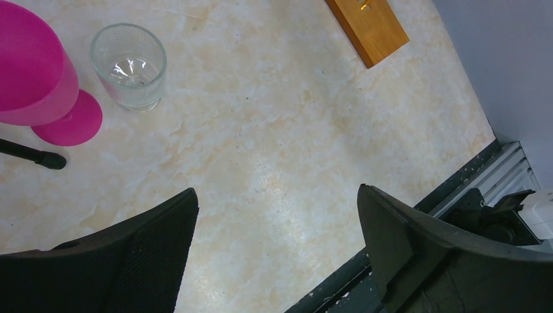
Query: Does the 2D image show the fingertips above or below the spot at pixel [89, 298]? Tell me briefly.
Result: In the 2D image, the fingertips are above the spot at pixel [89, 298].
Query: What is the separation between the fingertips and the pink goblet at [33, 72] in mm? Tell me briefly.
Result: 278 mm from the fingertips.
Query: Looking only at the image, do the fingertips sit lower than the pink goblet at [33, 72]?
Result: Yes.
